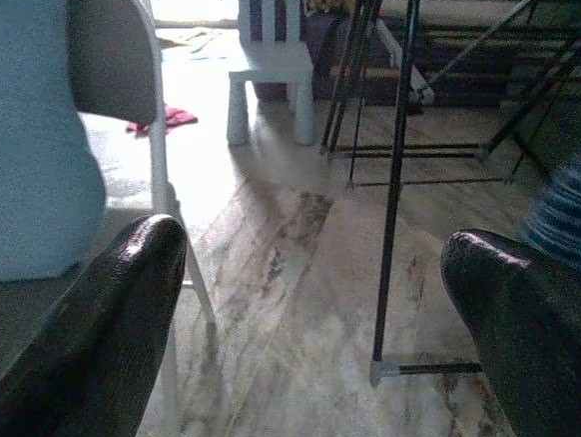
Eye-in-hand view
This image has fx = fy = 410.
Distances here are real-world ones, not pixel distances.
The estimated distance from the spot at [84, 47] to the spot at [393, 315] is 29.9 in.
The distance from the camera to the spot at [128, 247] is 3.1 in.
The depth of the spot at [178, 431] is 21.9 in.
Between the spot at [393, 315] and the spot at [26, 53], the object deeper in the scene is the spot at [393, 315].
